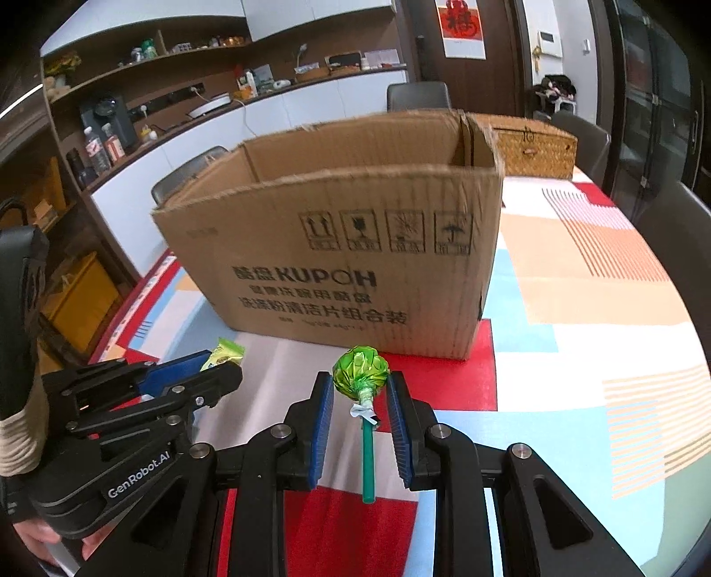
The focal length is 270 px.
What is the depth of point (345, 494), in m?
0.150
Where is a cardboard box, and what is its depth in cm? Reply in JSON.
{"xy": [346, 233], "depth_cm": 13.0}
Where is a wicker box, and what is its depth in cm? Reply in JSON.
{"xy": [532, 147], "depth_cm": 35.5}
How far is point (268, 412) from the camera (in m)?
0.200
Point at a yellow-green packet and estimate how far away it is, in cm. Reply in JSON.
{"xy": [225, 351], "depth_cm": 15.9}
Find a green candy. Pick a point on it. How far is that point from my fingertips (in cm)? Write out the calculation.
Where the fingertips would meet: at (362, 381), depth ≈ 12.9 cm
Green candy: at (361, 371), depth ≈ 10.9 cm
Ahead = object depth − fingertip depth = 10.9 − 12.9 = -2.0 cm
Right of the fingertips ≈ 0.0 cm
Down from the fingertips ≈ -1.0 cm
Total distance = √(ahead² + right² + down²) = √((-2.0)² + 0.0² + (-1.0)²) = 2.2 cm
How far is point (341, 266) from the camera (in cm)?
14.9
